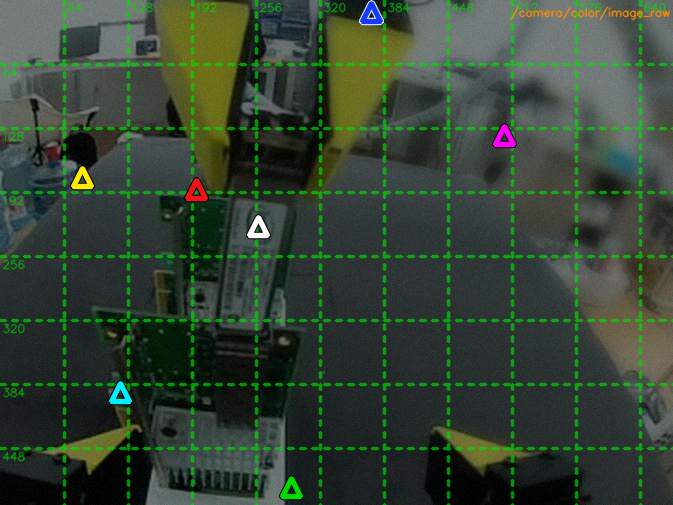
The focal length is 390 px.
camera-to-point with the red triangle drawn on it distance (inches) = 20
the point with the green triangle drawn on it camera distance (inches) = 8
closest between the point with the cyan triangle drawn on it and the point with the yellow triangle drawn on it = point with the cyan triangle drawn on it
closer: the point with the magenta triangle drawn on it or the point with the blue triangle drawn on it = point with the blue triangle drawn on it
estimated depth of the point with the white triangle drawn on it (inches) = 4
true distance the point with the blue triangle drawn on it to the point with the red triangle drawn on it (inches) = 17
